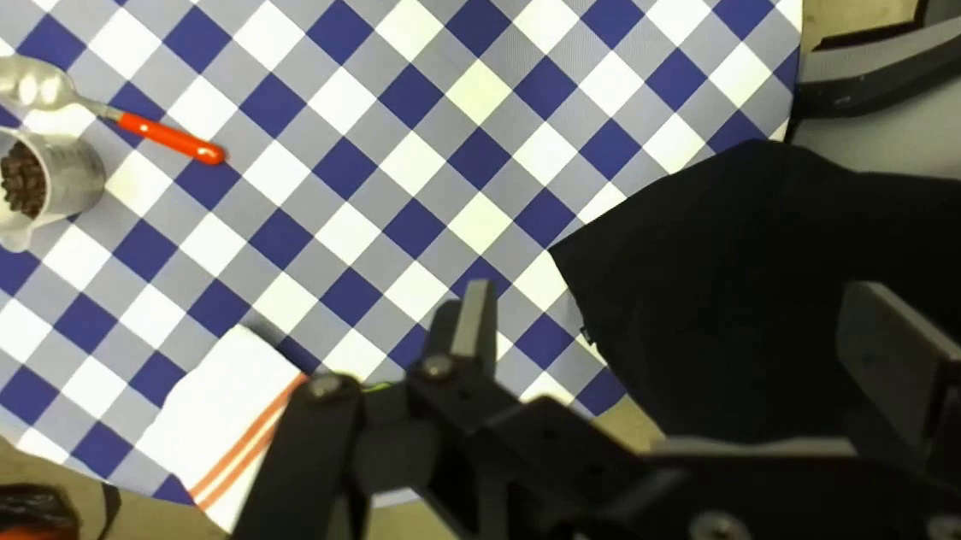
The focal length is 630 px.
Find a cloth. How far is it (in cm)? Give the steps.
Location: (207, 438)
Edges: (184, 485), (275, 350)
Apparent span = √((275 − 184)² + (485 − 350)²) = 163 px
Physical span ≈ 13.9 cm
Distance = focal length × physical span ÷ apparent span = 630 × 13.9 ÷ 163 = 53.7 cm
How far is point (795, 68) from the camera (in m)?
0.576
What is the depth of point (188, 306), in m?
0.564
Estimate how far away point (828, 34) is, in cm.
132.1
